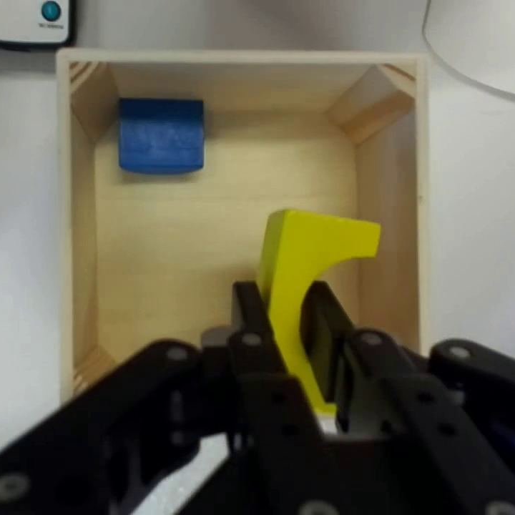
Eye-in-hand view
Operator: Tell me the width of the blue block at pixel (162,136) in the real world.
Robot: roughly 36 mm
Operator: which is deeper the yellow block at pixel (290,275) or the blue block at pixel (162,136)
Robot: the blue block
